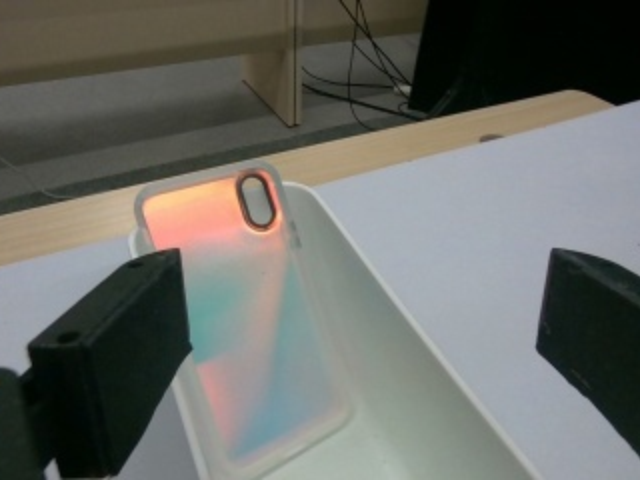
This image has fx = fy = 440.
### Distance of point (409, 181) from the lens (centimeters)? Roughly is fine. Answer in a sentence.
From where the picture was taken, point (409, 181) is about 42 centimetres away.

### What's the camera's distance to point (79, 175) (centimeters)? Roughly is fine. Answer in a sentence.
From the lens, point (79, 175) is about 148 centimetres away.

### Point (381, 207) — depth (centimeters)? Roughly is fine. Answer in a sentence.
Point (381, 207) has a depth from the camera of 38 centimetres.

